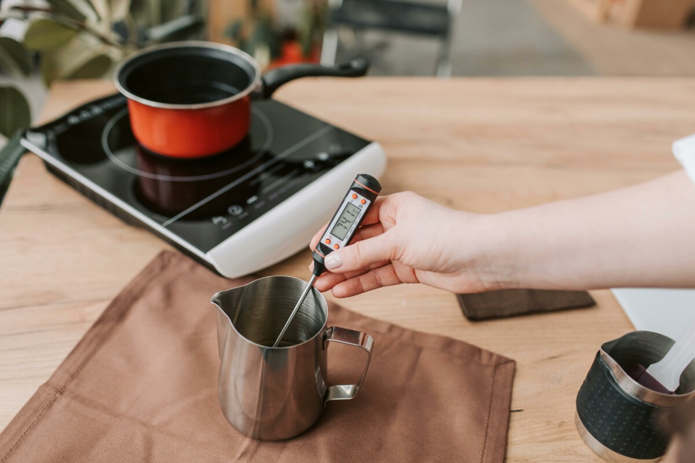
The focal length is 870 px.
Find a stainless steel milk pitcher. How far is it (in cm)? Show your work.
Location: (282, 368)
Edge pixels: (270, 276), (285, 437)
Span in pixels = √((285 - 270)² + (437 - 276)²) = 162 px
True span ≈ 13.1 cm
Distance = focal length · true span / span in pixels = 870 · 13.1 / 162 = 70.4 cm
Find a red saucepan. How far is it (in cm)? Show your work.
Location: (202, 94)
Edge pixels: (128, 106), (368, 65)
Span in pixels = √((368 - 128)² + (106 - 65)²) = 243 px
True span ≈ 26.7 cm
Distance = focal length · true span / span in pixels = 870 · 26.7 / 243 = 95.6 cm
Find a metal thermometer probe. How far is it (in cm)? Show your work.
Location: (339, 230)
Edge pixels: (272, 345), (371, 176)
Span in pixels = √((371 - 272)² + (345 - 176)²) = 196 px
True span ≈ 17.0 cm
Distance = focal length · true span / span in pixels = 870 · 17.0 / 196 = 75.5 cm
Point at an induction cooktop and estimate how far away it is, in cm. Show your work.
Location: (213, 188)
Edge pixels: (21, 142), (377, 175)
Span in pixels = √((377 - 21)² + (175 - 142)²) = 358 px
True span ≈ 38.2 cm
Distance = focal length · true span / span in pixels = 870 · 38.2 / 358 = 92.8 cm
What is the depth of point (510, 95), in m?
1.218
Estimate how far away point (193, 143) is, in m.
0.921
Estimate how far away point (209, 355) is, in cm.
78.9
